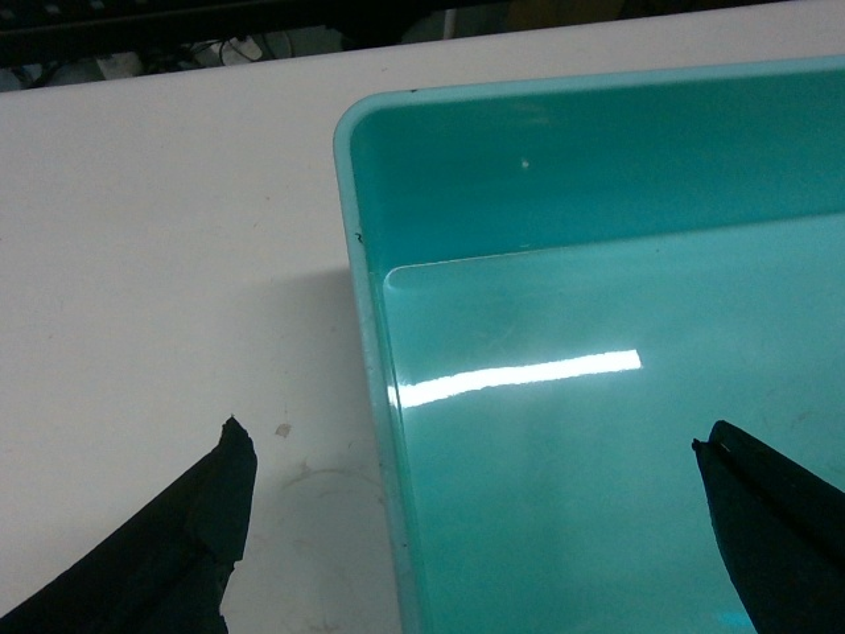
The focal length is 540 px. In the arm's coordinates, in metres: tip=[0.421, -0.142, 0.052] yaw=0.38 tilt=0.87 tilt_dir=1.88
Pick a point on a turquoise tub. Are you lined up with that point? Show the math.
Turquoise tub: pixel (597, 260)
Spot straight below the gripper: (439, 485)
Gap right in the image ~ 0.072 m
Gap up in the image ~ 0.095 m
Image right, in the arm's axes = (cos(yaw), sin(yaw)) = (cos(0.38), sin(0.38)) = (0.929, 0.371)
Image up, in the arm's axes = (-sin(yaw), cos(yaw)) = (-0.371, 0.929)
Move = gap right * image right + gap up * image up = 0.072 * (0.929, 0.371) + 0.095 * (-0.371, 0.929) = (0.032, 0.115) m
Target = tip + move = (0.421, -0.142) + (0.032, 0.115) = (0.453, -0.027) m
Distance to move = sqrt(0.032**2 + 0.115**2) = 0.119 m
Lined up (within 0.02 m)? 0.119 >= 0.02, so no
